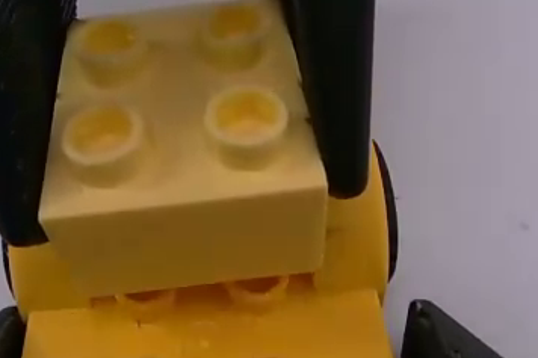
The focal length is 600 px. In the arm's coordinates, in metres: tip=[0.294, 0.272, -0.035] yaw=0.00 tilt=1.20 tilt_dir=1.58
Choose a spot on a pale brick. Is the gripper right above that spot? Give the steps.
Pale brick: pixel (188, 138)
Spot straight below the gripper: (221, 338)
Offset right in the image ~ -0.003 m
Offset up in the image ~ 0.011 m
Image right, in the arm's axes = (cos(yaw), sin(yaw)) = (cos(0.00), sin(0.00)) = (1.000, 0.000)
Image up, in the arm's axes = (-sin(yaw), cos(yaw)) = (0.000, 1.000)
Move = offset right * image right + offset up * image up = -0.003 * (1.000, 0.000) + 0.011 * (0.000, 1.000) = (-0.003, 0.011) m
New position = tip + move = (0.294, 0.272) + (-0.003, 0.011) = (0.291, 0.283) m
Distance to move = sqrt((-0.003)**2 + 0.011**2) = 0.011 m
Lined up (within 0.02 m)? 0.011 < 0.02, so yes
